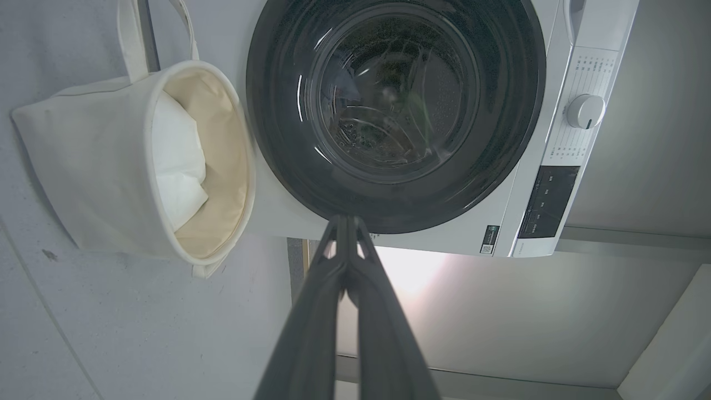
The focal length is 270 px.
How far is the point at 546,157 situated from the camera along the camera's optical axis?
1.558 feet

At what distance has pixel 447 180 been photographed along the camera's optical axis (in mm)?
502

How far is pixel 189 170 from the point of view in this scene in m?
0.475

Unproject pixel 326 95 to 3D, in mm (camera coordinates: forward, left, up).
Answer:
(502, 50, 178)

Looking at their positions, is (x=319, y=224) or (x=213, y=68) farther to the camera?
(x=319, y=224)

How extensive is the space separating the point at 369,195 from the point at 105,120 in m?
0.402

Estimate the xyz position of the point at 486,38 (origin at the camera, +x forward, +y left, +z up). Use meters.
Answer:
(0.408, -0.200, 0.234)

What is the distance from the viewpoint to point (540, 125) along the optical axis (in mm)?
456

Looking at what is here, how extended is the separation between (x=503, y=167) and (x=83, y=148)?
581 mm

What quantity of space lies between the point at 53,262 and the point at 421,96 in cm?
67.2

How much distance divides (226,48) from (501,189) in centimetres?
55.1

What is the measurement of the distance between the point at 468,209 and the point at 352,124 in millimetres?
264

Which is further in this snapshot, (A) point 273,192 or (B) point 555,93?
(A) point 273,192

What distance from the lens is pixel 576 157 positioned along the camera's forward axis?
0.471m

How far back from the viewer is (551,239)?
539mm

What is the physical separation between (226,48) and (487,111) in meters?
0.455

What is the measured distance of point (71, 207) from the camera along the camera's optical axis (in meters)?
0.347

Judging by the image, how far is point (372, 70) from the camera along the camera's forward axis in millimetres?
484

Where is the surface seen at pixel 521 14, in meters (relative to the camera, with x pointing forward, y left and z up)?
(0.378, -0.239, 0.254)

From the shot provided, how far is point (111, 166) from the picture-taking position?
30.3 centimetres

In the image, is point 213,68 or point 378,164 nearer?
point 213,68
